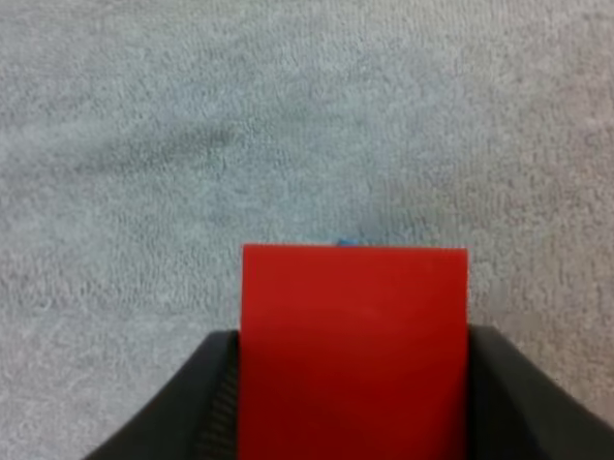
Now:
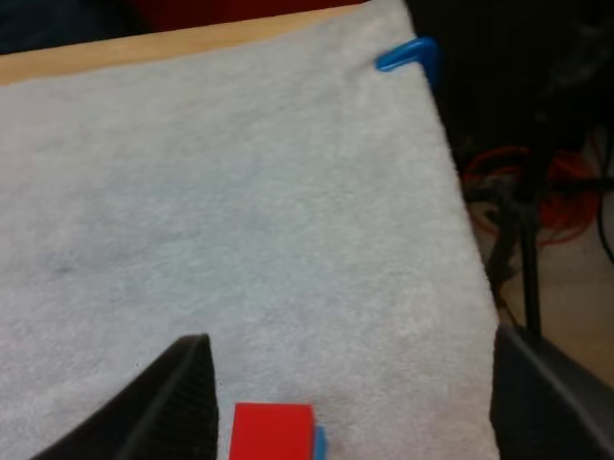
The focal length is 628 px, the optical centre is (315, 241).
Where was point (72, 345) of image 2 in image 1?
[34, 67]
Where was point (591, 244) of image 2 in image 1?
out of view
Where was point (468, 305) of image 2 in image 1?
out of view
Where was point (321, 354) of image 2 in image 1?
[443, 139]
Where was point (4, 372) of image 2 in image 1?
out of view
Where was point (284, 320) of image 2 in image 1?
[387, 74]
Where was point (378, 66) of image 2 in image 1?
out of view
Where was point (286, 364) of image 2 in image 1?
[383, 149]
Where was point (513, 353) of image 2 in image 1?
on the gripper
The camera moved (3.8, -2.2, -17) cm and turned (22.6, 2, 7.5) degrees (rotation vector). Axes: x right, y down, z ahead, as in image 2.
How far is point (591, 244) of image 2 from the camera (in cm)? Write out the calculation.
Same point in image 1: out of view, so can't triangulate
Depth ≈ 135.0 cm
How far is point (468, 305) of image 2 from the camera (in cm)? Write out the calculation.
Same point in image 1: out of view, so can't triangulate
Depth ≈ 43.1 cm
